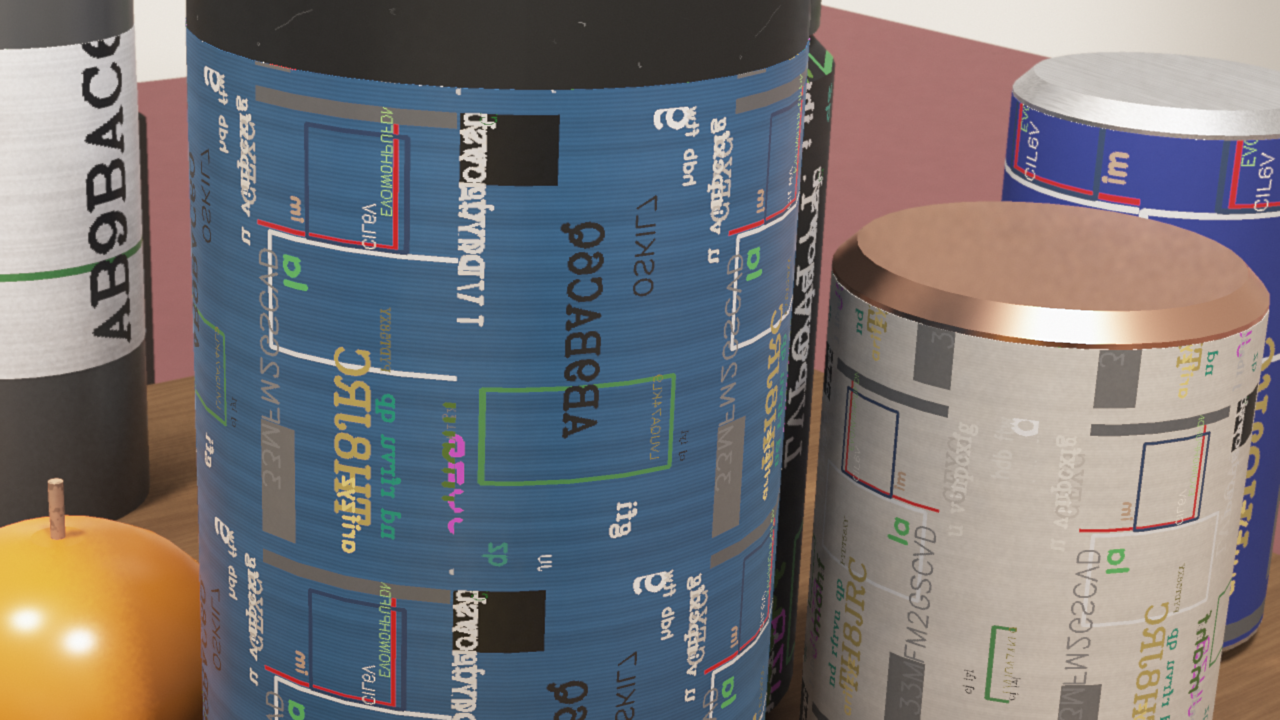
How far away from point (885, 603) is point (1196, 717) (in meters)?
0.06

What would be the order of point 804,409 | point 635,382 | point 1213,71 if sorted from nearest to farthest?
point 635,382, point 804,409, point 1213,71

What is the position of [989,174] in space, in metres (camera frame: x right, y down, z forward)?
(0.752, -0.399, 4.805)

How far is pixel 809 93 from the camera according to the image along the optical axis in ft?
1.31

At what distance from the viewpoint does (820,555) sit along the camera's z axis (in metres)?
0.39

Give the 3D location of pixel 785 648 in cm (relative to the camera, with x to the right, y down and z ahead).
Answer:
(2.9, 5.7, 44.3)

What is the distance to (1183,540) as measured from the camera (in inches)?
14.40

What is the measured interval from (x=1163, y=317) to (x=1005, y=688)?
6.7 cm

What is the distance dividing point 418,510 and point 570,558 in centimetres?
2.1

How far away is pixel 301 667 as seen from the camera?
310 millimetres

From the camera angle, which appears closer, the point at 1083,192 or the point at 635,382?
the point at 635,382

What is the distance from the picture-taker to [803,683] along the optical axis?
16.03 inches

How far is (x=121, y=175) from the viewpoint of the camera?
0.51 m

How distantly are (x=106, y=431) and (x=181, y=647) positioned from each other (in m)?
0.16

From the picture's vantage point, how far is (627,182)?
0.935ft

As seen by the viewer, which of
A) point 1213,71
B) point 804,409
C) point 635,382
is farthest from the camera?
point 1213,71

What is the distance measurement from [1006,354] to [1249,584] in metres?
0.15

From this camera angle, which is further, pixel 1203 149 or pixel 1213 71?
pixel 1213 71

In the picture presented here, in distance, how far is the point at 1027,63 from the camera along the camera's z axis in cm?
598.2

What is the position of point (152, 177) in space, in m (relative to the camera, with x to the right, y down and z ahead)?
(-0.982, -0.368, 4.499)

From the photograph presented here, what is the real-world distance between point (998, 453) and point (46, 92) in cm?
23.9

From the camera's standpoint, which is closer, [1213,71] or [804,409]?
[804,409]

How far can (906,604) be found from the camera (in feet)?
1.22
